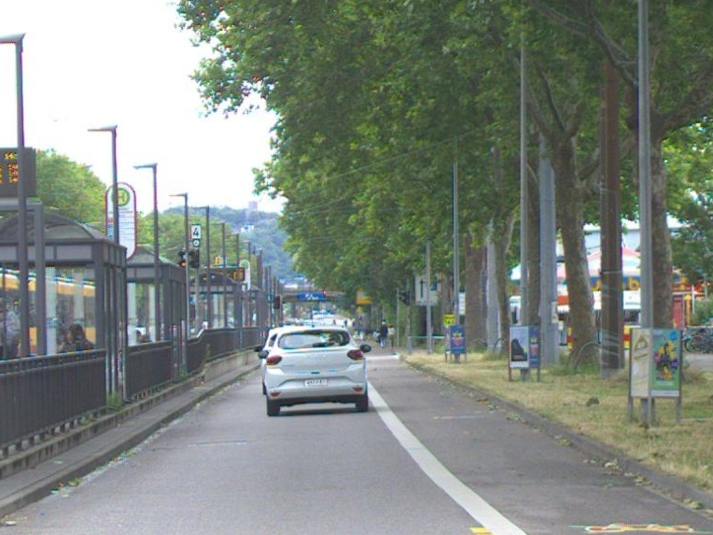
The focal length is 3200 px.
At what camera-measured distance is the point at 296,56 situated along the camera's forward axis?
58729 mm

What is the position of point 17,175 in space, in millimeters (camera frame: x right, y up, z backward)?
(-4086, 1107, -38447)

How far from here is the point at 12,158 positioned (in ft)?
126

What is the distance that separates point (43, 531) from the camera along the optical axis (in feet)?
79.8

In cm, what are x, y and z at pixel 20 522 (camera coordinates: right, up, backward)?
(-260, -196, -2469)

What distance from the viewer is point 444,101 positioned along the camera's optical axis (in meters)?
80.0

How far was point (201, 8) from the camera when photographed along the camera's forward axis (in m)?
73.6

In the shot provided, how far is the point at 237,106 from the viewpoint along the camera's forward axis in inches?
2352

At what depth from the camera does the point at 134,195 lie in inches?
2221

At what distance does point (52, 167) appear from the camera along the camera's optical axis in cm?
3668

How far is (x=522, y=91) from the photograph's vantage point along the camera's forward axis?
258ft

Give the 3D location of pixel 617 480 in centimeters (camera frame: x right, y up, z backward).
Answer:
(259, -210, -3175)
